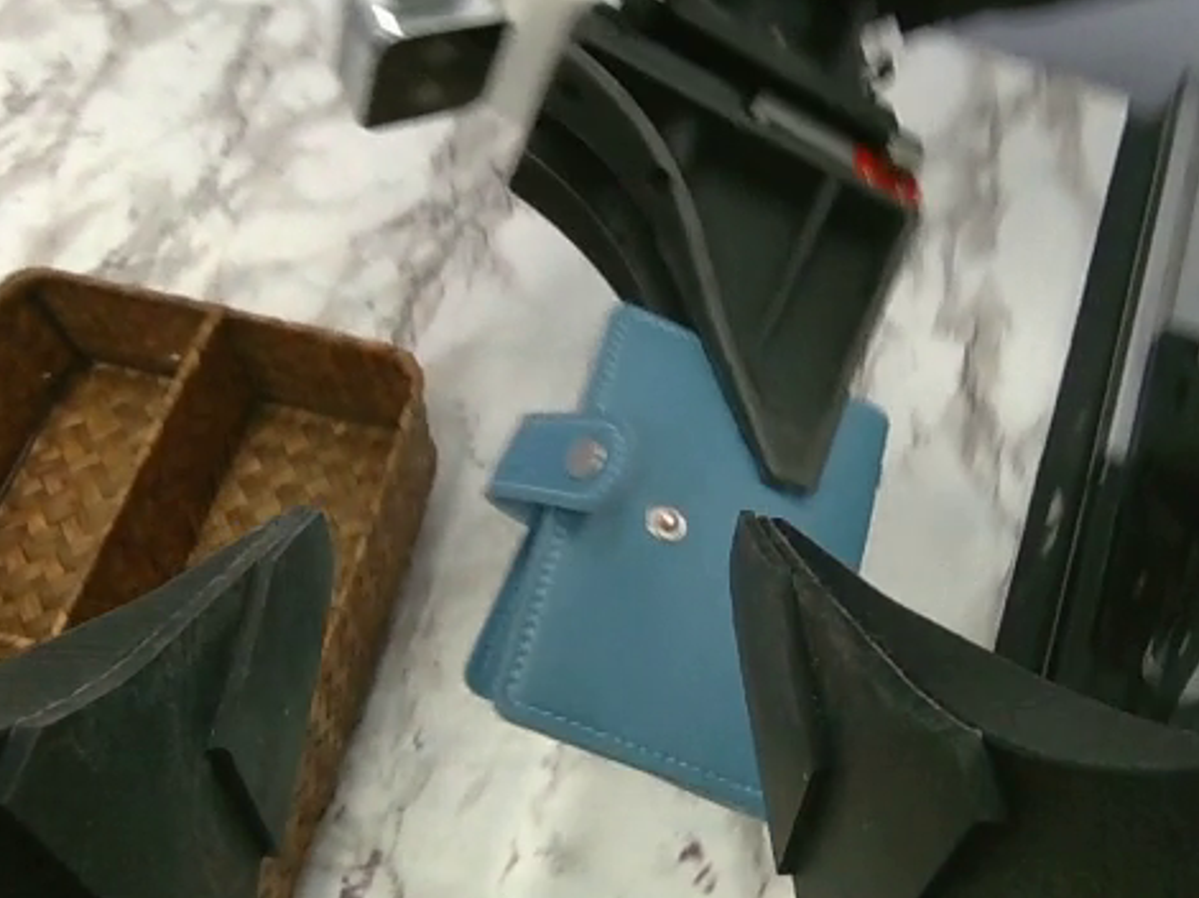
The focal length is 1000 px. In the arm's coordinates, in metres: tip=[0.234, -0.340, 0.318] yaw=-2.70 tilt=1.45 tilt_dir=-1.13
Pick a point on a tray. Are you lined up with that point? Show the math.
Tray: at (110, 429)
Where the gripper would land if lowered vertically: (526, 666)
Offset right in the picture ≈ -0.202 m
Offset up in the picture ≈ 0.187 m
Picture right, in the arm's axes = (cos(yaw), sin(yaw)) = (cos(-2.70), sin(-2.70)) = (-0.904, -0.427)
Picture up, in the arm's axes = (-sin(yaw), cos(yaw)) = (0.427, -0.904)
Move = offset right × picture right + offset up × picture up = -0.202 × (-0.904, -0.427) + 0.187 × (0.427, -0.904) = (0.262, -0.083) m
Goal = tip + move = (0.234, -0.340) + (0.262, -0.083) = (0.496, -0.423) m
Distance to move = √(0.262² + (-0.083)²) = 0.275 m
Lined up (within 0.02 m)? 0.275 ≥ 0.02, so no
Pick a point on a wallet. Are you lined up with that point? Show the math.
Wallet: at (608, 633)
Where the gripper would land if lowered vertically: (526, 666)
Offset right in the picture ≈ 0.016 m
Offset up in the picture ≈ 0.009 m
Picture right, in the arm's axes = (cos(yaw), sin(yaw)) = (cos(-2.70), sin(-2.70)) = (-0.904, -0.427)
Picture up, in the arm's axes = (-sin(yaw), cos(yaw)) = (0.427, -0.904)
Move = offset right × picture right + offset up × picture up = 0.016 × (-0.904, -0.427) + 0.009 × (0.427, -0.904) = (-0.011, -0.015) m
Goal = tip + move = (0.234, -0.340) + (-0.011, -0.015) = (0.223, -0.355) m
Distance to move = √((-0.011)² + (-0.015)²) = 0.019 m
Lined up (within 0.02 m)? 0.019 < 0.02, so yes
